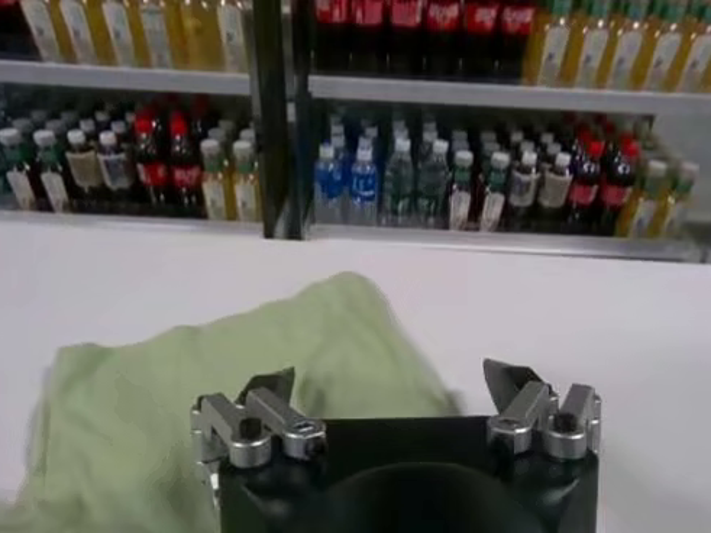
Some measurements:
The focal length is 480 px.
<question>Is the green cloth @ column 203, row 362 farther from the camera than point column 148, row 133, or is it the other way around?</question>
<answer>point column 148, row 133</answer>
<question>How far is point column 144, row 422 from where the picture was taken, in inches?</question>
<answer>8.6 in</answer>
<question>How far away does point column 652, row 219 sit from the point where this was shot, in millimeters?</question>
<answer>1073 mm</answer>
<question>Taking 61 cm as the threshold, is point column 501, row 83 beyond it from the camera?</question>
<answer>yes</answer>
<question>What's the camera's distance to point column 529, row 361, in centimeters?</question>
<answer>25.2 cm</answer>
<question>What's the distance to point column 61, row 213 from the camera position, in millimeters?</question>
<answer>1141 mm</answer>
